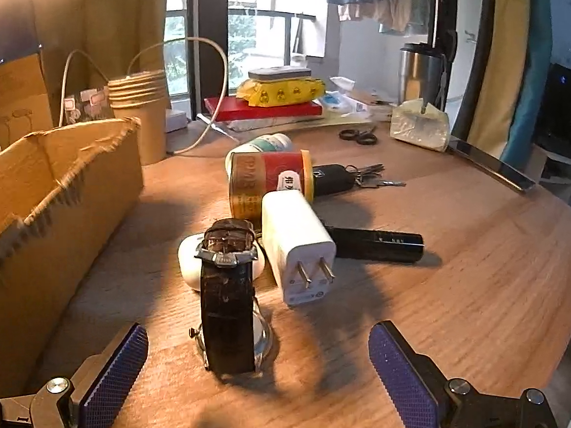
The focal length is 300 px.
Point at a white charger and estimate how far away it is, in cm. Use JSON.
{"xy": [299, 246], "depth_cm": 15.0}
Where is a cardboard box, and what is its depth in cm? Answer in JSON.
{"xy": [27, 224], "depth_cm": 11.3}
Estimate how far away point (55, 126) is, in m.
0.306
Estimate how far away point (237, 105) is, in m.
0.444
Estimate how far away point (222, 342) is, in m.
0.120
